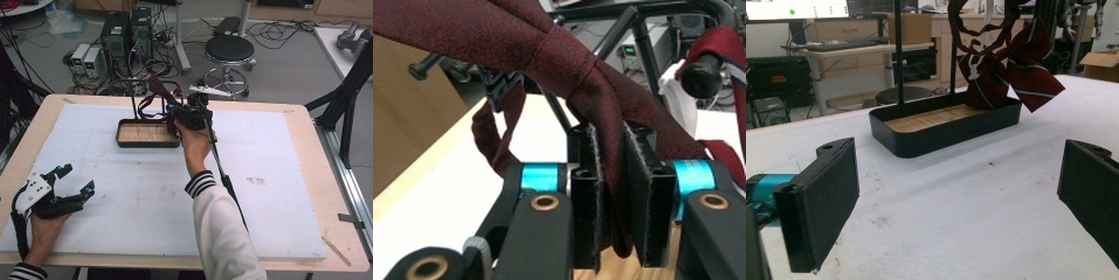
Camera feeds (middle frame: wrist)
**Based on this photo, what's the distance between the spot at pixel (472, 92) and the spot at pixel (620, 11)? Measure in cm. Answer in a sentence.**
The segment joining the spot at pixel (472, 92) and the spot at pixel (620, 11) has a length of 207.8 cm.

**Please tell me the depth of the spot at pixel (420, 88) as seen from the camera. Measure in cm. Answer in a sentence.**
The distance from the camera to the spot at pixel (420, 88) is 176.0 cm.

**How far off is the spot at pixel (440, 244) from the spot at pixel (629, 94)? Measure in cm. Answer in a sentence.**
The 3D distance between the spot at pixel (629, 94) and the spot at pixel (440, 244) comes to 33.2 cm.

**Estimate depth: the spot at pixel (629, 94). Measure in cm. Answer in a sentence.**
Seen from the camera, the spot at pixel (629, 94) lies at a depth of 9.7 cm.

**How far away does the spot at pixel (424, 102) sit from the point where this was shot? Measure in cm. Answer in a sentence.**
Seen from the camera, the spot at pixel (424, 102) lies at a depth of 178.7 cm.

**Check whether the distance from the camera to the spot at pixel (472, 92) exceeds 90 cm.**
yes

